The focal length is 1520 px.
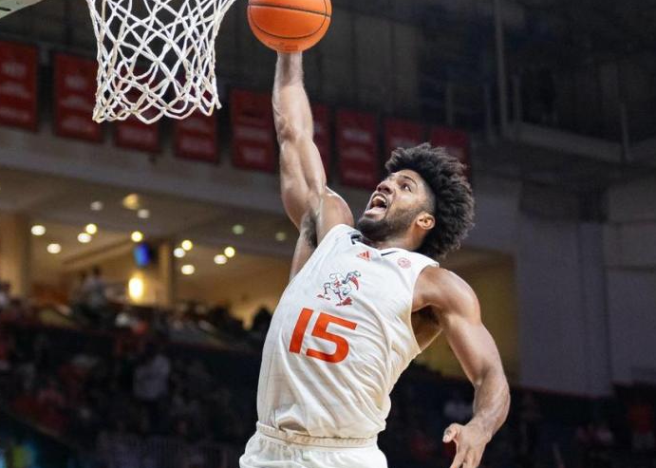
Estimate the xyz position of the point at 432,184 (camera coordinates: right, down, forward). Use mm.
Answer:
(356, -168, 5190)

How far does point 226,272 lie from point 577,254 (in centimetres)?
652

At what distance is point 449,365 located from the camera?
2662 centimetres

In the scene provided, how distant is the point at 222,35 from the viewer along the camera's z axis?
895 inches

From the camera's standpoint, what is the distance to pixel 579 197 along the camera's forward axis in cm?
2706

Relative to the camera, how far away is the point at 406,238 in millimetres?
5153

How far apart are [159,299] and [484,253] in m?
5.71

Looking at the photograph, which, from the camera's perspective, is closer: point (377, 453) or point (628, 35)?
point (377, 453)

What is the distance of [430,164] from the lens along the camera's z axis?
5193 mm

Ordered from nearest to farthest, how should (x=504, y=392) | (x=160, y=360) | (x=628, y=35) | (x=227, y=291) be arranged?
1. (x=504, y=392)
2. (x=160, y=360)
3. (x=628, y=35)
4. (x=227, y=291)

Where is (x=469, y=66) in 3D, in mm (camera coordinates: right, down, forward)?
(2282, -2697, 24557)

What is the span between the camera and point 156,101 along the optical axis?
5.96 m

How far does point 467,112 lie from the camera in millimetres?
24621

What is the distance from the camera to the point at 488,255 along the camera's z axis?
26126mm

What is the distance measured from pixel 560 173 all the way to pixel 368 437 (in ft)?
70.4

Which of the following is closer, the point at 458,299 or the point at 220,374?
the point at 458,299

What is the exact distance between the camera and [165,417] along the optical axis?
1960 cm

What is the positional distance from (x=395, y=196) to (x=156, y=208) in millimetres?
19558

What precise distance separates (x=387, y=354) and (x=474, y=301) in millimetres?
334

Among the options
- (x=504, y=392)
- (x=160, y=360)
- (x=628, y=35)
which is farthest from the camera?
(x=628, y=35)

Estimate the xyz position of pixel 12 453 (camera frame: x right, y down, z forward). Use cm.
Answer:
(-361, 251, 1733)

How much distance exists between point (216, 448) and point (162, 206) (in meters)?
6.29

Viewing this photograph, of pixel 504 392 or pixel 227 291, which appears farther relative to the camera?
pixel 227 291
